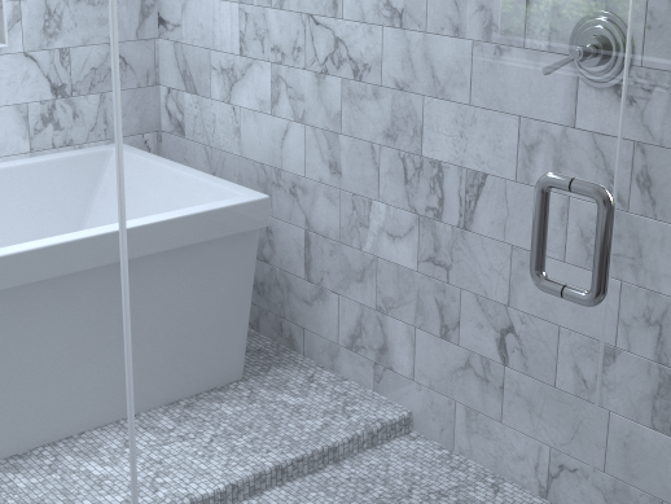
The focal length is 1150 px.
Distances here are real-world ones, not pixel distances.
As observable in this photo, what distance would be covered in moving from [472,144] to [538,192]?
0.94 meters

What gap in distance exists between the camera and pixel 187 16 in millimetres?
5065

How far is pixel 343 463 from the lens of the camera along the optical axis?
383 centimetres

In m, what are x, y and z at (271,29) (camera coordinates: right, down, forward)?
(-0.27, -0.93, 4.79)

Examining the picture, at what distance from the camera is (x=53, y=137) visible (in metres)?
4.89

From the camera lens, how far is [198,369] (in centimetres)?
413

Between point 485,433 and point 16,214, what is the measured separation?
213 centimetres

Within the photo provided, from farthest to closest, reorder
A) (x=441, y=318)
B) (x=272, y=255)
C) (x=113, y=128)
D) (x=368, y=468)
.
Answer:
1. (x=113, y=128)
2. (x=272, y=255)
3. (x=441, y=318)
4. (x=368, y=468)

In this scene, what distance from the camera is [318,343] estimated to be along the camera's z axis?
4.34 metres

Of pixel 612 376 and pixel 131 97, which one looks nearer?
pixel 612 376

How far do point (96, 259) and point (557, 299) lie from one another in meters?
1.63

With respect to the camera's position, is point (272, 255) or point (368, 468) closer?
point (368, 468)

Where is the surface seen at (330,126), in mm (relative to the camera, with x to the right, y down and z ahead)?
(-19, -496, 4520)

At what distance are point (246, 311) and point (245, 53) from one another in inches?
47.5

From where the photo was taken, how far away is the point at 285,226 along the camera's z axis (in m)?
4.54

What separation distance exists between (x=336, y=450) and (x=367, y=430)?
0.49ft

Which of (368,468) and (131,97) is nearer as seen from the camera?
(368,468)

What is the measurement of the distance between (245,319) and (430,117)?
103cm

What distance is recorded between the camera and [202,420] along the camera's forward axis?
13.0ft

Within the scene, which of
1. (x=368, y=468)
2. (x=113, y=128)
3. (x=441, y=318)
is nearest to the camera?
(x=368, y=468)

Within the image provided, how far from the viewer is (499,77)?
4287 millimetres

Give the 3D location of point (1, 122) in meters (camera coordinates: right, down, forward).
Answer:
(-1.42, -0.55, 4.83)

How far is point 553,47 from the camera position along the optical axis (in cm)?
428
